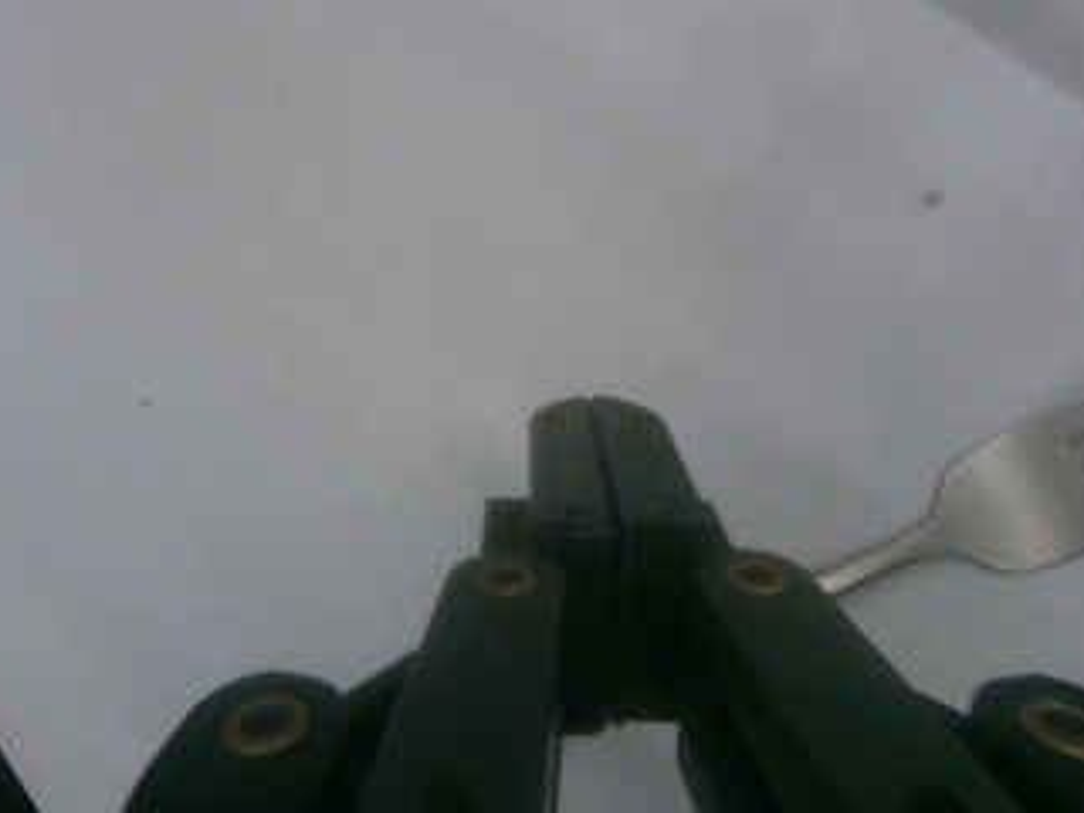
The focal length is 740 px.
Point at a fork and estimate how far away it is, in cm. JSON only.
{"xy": [1058, 479], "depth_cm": 13.1}
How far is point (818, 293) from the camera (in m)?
0.14
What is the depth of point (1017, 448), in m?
0.13
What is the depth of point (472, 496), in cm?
14.1
